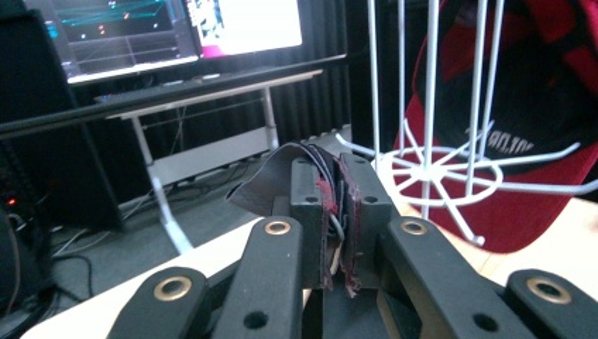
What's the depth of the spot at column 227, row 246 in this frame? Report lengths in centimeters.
52.8 cm.
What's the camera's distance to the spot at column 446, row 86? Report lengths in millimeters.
340 mm.
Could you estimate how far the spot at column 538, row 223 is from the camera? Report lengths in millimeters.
275 mm.
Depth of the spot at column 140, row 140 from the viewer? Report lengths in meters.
1.492 m.
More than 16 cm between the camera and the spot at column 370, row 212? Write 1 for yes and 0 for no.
0
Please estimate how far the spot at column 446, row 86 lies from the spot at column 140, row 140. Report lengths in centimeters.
148.9 cm.
